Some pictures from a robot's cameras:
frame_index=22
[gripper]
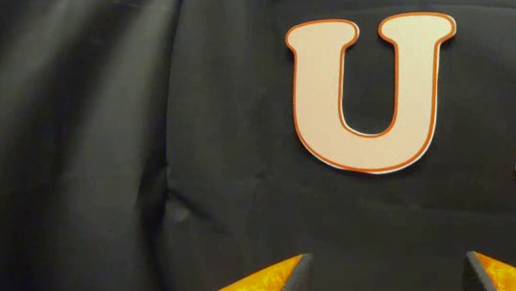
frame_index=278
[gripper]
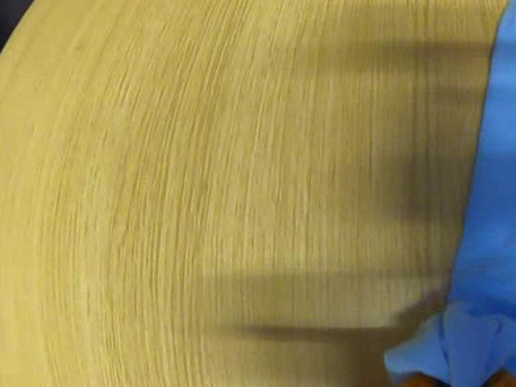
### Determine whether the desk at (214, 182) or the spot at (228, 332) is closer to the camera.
spot at (228, 332)

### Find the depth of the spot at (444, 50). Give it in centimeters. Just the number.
21.2

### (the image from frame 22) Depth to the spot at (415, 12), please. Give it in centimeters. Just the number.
44.3

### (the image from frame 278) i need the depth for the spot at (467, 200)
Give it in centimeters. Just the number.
17.6

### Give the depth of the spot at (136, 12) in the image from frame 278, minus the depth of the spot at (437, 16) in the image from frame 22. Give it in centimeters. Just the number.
-7.4

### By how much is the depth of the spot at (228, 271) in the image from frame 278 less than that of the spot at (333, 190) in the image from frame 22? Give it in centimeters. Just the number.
38.9

